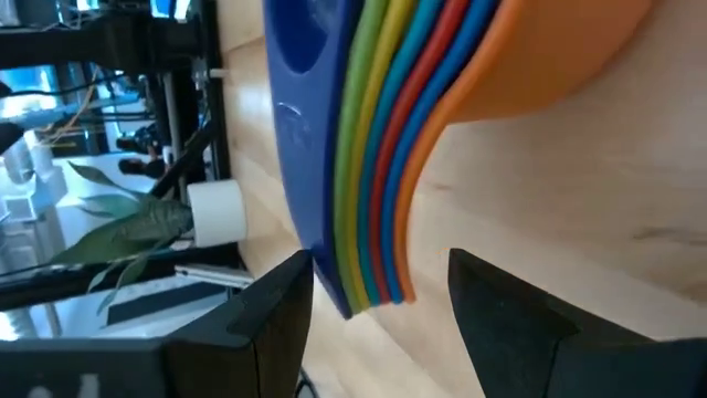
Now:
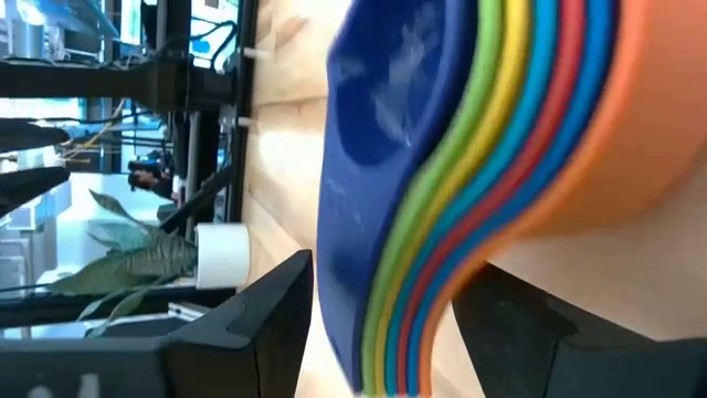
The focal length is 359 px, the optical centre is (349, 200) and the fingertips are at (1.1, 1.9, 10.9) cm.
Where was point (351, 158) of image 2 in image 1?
[292, 67]
